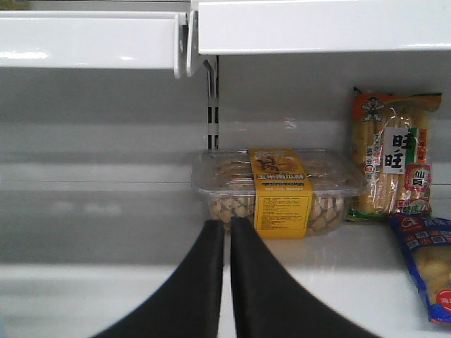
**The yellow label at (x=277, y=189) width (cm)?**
The yellow label at (x=277, y=189): about 7.4 centimeters.

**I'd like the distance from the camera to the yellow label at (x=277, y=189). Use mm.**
The camera is 452 millimeters from the yellow label at (x=277, y=189).

